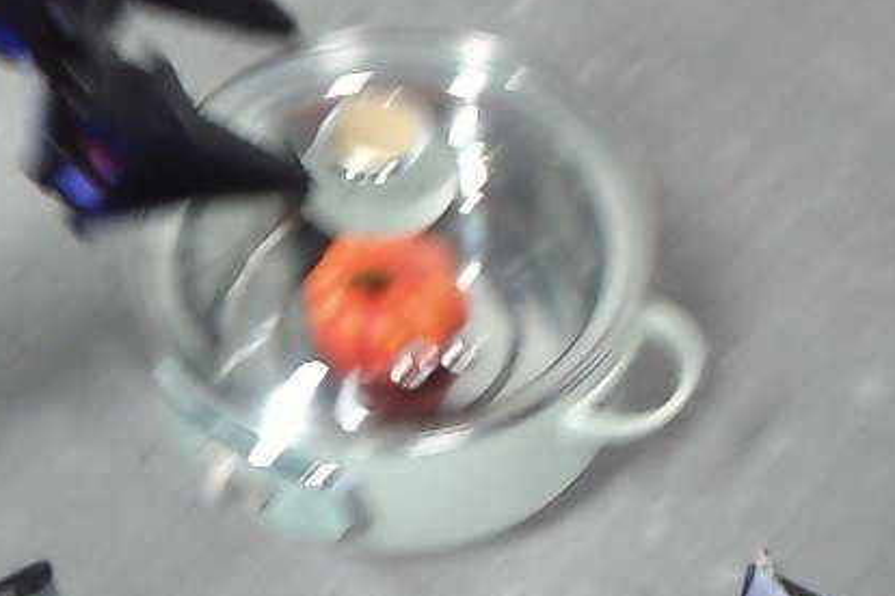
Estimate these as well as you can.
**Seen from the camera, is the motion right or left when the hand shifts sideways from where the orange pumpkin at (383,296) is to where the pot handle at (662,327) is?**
Right

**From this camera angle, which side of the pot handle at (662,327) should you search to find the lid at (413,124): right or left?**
Left

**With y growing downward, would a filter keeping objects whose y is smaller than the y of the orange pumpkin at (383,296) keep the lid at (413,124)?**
Yes

